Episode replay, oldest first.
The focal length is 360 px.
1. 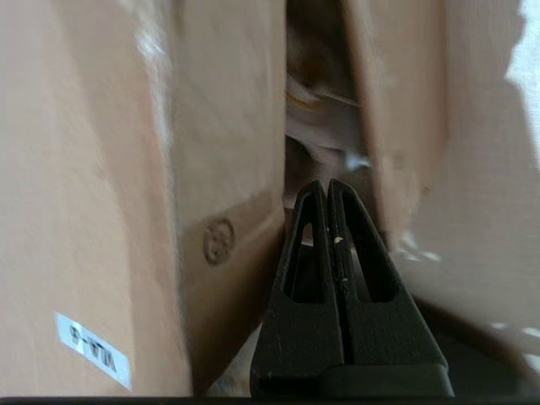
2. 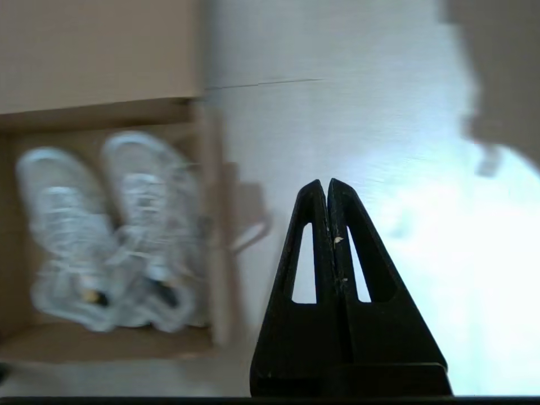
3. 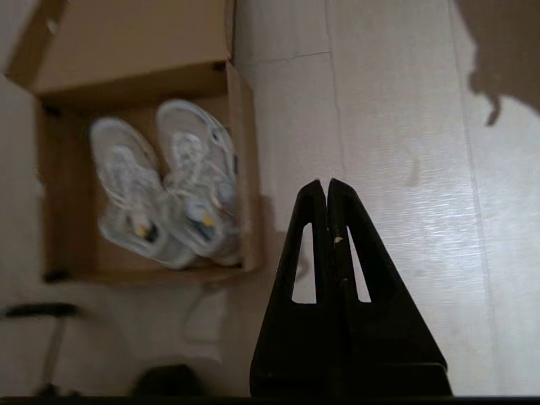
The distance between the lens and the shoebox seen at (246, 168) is 54 centimeters.
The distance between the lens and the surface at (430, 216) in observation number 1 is 35 centimeters.
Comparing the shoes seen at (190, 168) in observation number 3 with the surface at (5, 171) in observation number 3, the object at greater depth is the surface at (5, 171) in observation number 3.
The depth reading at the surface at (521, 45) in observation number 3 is 57 centimeters.
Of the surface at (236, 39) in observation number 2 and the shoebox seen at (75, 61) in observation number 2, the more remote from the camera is the surface at (236, 39) in observation number 2.
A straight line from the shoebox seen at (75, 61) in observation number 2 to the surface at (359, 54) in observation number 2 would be 40 centimeters long.
